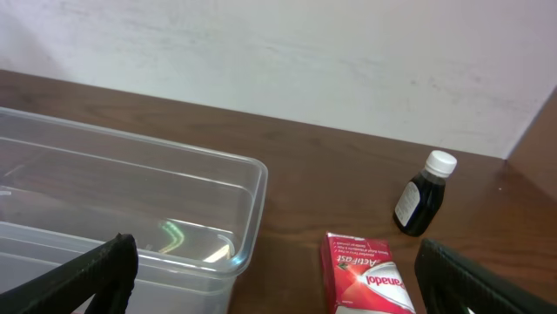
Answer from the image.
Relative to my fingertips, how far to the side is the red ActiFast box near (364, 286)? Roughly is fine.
Something like 0.08 m to the right.
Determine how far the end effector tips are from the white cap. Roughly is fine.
Around 0.30 m, I'd say.
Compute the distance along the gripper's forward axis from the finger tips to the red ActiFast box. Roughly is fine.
Roughly 0.11 m ahead of the tips.
